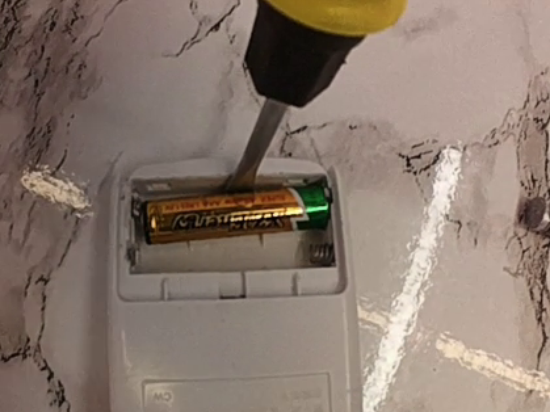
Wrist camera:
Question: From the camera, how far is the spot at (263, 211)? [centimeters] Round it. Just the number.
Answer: 10

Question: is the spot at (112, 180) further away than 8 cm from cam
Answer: Yes.

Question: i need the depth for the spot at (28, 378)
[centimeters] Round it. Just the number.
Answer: 10

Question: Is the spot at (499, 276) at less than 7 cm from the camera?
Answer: No.

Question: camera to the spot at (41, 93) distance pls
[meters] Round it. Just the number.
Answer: 0.11

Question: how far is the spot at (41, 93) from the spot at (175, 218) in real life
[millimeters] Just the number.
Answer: 58

